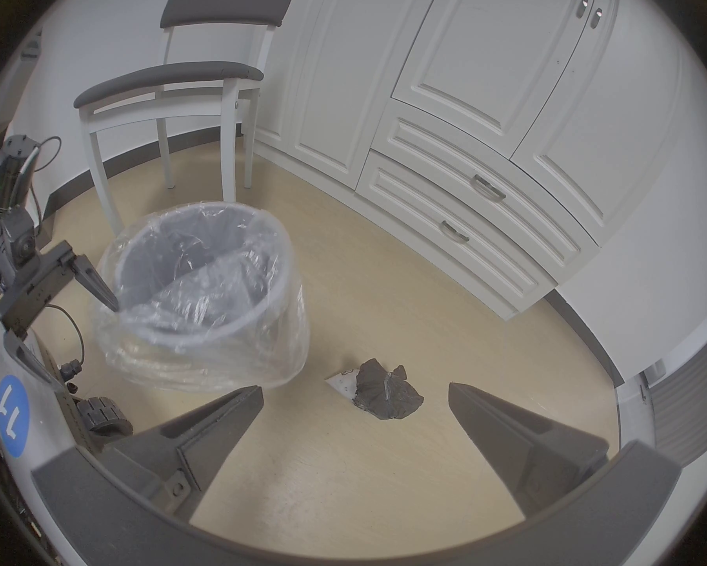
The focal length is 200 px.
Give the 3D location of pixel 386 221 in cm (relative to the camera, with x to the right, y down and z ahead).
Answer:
(12.9, -24.1, 78.3)

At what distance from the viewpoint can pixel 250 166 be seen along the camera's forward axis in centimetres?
66.2

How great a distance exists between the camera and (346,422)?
13.76 inches

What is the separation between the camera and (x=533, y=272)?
1.765 feet

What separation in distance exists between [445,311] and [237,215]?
0.62 metres

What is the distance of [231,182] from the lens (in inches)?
14.59

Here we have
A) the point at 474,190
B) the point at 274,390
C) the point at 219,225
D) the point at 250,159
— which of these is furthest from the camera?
the point at 250,159

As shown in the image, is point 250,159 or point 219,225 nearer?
point 219,225

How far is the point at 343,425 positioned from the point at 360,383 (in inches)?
4.98

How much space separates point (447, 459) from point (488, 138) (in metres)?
0.81

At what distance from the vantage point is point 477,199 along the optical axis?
53.3cm

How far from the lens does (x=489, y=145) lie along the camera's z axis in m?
0.44

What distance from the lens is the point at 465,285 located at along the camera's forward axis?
2.389 ft

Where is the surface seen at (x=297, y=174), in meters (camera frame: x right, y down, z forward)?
(-0.266, -0.515, 0.885)

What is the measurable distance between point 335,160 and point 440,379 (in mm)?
832

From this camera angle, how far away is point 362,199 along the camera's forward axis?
0.78 m

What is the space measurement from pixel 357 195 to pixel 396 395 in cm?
73.2

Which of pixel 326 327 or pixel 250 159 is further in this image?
pixel 250 159

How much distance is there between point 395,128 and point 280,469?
0.90m

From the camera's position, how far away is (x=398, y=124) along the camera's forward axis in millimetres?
533

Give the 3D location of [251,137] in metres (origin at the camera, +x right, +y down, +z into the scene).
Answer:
(-0.352, -0.507, 0.572)

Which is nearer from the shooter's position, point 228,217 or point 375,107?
point 228,217

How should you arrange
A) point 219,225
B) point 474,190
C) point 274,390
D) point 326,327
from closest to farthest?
point 219,225 < point 274,390 < point 326,327 < point 474,190
